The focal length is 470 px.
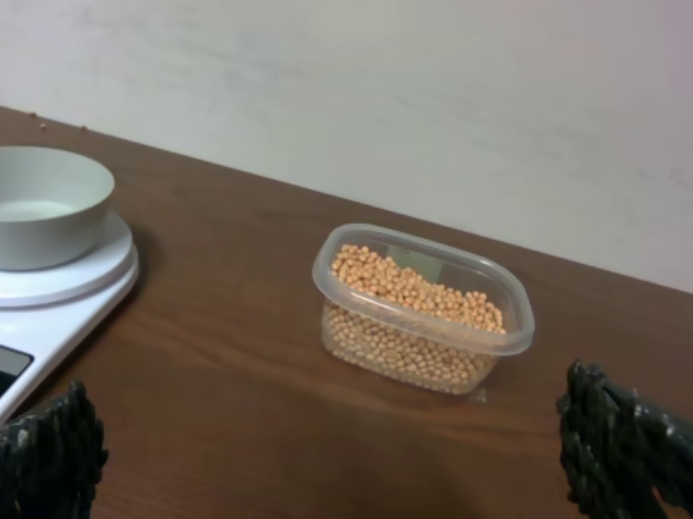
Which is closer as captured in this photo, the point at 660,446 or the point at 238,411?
the point at 660,446

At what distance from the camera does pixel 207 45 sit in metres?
0.550

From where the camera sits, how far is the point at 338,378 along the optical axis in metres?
0.341

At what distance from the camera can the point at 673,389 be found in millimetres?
433

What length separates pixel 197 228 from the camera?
470 mm

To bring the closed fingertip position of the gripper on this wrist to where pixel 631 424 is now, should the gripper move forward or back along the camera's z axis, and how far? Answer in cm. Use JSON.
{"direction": "back", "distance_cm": 2.0}

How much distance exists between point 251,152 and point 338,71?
15.2 centimetres

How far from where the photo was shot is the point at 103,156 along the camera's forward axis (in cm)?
55.9

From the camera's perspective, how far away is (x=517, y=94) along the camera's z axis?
540 millimetres

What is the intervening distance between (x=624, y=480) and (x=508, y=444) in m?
0.283

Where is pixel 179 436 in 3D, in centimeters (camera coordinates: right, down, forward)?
(-9.8, 10.3, 26.8)

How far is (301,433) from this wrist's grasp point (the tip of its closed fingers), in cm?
21.2

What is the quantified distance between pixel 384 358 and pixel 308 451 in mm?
91

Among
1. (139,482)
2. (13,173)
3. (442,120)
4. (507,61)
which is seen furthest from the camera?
(442,120)

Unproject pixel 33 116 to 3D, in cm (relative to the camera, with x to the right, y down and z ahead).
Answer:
(-43.3, -19.9, 61.7)

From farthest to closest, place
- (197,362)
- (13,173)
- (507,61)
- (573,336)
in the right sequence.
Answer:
(507,61) > (573,336) > (13,173) > (197,362)

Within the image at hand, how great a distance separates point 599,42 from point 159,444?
0.561 meters

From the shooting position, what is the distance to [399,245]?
0.399 metres

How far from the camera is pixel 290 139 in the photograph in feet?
1.949

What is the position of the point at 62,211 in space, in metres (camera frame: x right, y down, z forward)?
(-0.225, -0.038, 0.357)

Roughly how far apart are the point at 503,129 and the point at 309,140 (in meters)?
0.233

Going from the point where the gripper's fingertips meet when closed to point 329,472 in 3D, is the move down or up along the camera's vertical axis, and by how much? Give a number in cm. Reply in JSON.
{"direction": "down", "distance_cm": 9.0}

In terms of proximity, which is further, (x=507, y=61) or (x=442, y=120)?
(x=442, y=120)

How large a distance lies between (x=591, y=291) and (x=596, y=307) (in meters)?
0.036

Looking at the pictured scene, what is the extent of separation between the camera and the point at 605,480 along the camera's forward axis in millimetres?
77

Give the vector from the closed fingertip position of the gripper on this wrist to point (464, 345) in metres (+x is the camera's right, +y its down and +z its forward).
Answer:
(0.081, 0.021, 0.210)

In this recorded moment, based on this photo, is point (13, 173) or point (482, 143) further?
point (482, 143)
